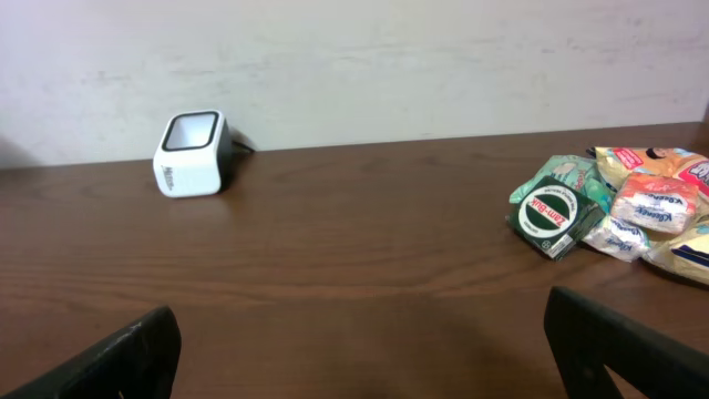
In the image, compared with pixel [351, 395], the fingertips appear higher.
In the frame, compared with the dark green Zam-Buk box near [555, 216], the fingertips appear lower.
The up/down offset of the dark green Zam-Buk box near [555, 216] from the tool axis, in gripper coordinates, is 0.084 meters down.
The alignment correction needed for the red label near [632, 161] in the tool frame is 0.285 meters right and 0.045 meters down.
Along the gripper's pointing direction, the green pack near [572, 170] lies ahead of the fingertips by 0.305 meters.
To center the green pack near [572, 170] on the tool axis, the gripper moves 0.244 meters right and 0.066 meters down.
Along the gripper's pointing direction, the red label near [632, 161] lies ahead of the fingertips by 0.277 meters.
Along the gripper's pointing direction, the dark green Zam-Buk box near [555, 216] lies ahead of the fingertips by 0.228 meters.
